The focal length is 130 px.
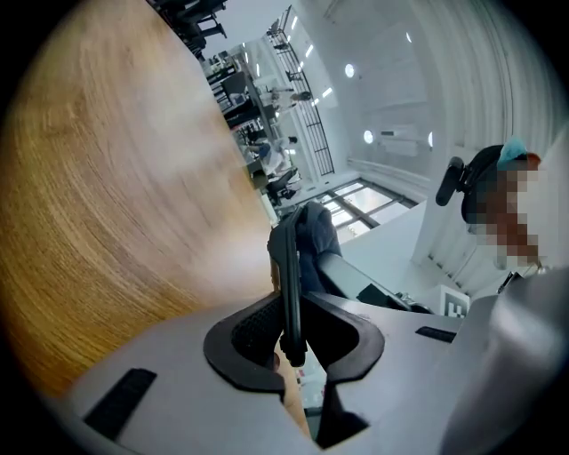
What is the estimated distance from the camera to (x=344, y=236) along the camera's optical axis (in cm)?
360.0

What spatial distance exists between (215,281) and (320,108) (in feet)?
23.432

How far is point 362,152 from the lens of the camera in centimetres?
547.6

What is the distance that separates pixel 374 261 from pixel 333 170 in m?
5.412

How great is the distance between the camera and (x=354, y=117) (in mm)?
4719

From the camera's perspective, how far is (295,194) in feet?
18.183

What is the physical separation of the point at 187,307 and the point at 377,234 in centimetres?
342.4

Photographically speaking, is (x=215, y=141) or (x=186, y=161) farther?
(x=215, y=141)

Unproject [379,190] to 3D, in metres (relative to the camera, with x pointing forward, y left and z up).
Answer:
(4.523, -3.503, 1.391)

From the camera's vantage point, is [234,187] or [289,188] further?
[289,188]

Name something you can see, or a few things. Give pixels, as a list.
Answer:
- calculator (290, 267)

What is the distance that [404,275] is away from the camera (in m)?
1.883

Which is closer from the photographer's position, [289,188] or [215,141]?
[215,141]

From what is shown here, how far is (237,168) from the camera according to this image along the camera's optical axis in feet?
1.600

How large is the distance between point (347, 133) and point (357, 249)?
5.775 meters

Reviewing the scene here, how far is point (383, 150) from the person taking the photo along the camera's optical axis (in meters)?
4.339

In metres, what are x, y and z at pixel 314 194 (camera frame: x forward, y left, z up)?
(5.834, -1.169, 1.449)

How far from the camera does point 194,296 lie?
0.108m
